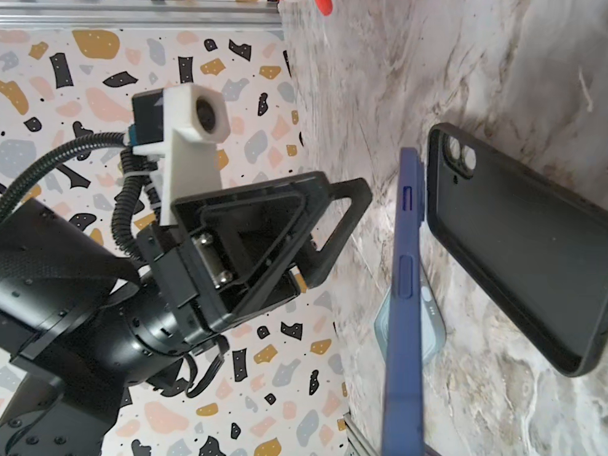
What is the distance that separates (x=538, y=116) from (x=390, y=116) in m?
0.182

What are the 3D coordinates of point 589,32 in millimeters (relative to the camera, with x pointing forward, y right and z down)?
(139, 108, -70)

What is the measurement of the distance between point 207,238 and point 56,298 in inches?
3.95

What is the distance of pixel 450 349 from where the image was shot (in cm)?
29.3

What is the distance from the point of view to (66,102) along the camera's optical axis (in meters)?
0.800

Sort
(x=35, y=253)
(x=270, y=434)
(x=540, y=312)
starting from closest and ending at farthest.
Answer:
(x=540, y=312) → (x=35, y=253) → (x=270, y=434)

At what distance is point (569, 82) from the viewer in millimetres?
151

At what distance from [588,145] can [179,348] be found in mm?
254

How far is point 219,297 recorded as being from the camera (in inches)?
8.93

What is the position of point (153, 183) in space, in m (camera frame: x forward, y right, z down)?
(0.292, -0.089, -0.026)

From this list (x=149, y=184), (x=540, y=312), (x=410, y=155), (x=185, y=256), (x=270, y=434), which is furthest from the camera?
(x=270, y=434)

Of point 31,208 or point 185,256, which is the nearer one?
point 185,256

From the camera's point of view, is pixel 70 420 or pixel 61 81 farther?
pixel 61 81

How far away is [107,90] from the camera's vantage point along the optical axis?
808mm

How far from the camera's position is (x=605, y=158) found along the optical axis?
0.137 metres

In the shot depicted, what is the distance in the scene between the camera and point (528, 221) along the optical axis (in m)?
0.183

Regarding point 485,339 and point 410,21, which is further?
point 410,21

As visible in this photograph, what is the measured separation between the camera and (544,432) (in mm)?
193

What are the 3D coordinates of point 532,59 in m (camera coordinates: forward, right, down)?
(0.170, 0.103, -0.071)

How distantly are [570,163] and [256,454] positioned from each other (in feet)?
2.490

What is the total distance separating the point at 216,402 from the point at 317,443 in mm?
196

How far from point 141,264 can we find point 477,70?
0.231 meters

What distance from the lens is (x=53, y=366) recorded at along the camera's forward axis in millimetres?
289
